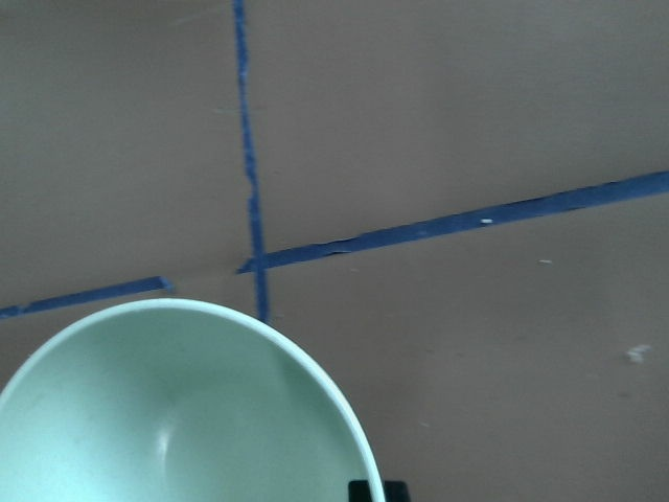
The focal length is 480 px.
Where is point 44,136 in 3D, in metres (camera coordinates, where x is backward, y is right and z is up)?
(-0.455, -0.275, 0.107)

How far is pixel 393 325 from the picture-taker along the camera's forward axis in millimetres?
275

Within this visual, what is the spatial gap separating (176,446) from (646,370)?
20.8cm

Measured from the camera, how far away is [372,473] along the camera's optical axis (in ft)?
0.503

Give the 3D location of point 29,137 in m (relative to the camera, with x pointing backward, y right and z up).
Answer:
(-0.466, -0.296, 0.108)

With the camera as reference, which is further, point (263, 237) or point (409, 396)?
point (263, 237)

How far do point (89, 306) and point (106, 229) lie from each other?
6.5 cm

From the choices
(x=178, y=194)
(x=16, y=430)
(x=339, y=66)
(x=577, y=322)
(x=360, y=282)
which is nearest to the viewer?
(x=16, y=430)

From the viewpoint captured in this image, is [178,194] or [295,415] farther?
[178,194]

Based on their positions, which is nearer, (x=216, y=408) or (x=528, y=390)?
(x=216, y=408)

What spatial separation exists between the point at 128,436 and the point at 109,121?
12.14 inches

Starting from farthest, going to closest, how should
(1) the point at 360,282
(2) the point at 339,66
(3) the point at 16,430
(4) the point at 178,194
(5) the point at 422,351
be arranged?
(4) the point at 178,194 > (2) the point at 339,66 > (1) the point at 360,282 > (5) the point at 422,351 > (3) the point at 16,430

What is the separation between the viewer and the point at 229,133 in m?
0.348

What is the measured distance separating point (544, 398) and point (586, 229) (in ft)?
0.280

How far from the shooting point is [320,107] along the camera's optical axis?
31.4 centimetres

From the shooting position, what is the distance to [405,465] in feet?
0.864

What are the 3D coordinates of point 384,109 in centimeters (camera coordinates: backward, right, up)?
(-29.3, 2.9, 8.5)

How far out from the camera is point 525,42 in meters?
0.259

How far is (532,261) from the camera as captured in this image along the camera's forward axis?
24.5cm

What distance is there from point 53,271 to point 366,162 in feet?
0.999

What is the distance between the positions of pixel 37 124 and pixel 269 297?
0.321 meters

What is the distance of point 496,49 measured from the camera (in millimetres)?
266

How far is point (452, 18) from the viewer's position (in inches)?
11.00
